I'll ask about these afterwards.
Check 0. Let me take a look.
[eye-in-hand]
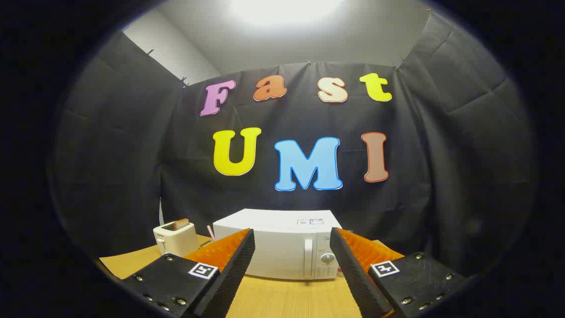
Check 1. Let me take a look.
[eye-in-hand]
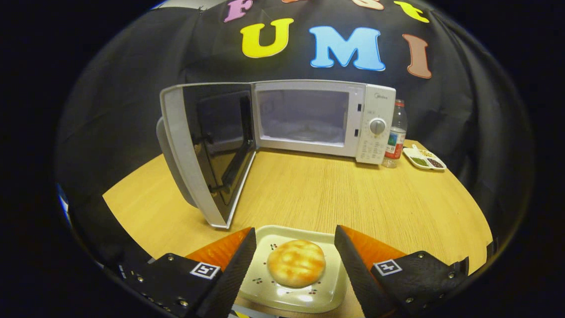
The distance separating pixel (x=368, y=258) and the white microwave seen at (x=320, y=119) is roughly 40 centimeters.
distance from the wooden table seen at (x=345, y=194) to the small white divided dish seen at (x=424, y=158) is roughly 39 centimeters
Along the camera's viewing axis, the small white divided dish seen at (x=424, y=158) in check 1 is 42 centimeters out.
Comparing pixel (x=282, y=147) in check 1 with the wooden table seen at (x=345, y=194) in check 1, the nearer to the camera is the wooden table seen at (x=345, y=194) in check 1.
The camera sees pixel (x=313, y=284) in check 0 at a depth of 37 centimeters.
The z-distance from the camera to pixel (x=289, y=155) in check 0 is 84 centimeters.
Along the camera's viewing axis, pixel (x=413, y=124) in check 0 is 69 centimeters out.
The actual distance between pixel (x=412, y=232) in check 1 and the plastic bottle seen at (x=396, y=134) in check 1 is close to 29 centimeters.
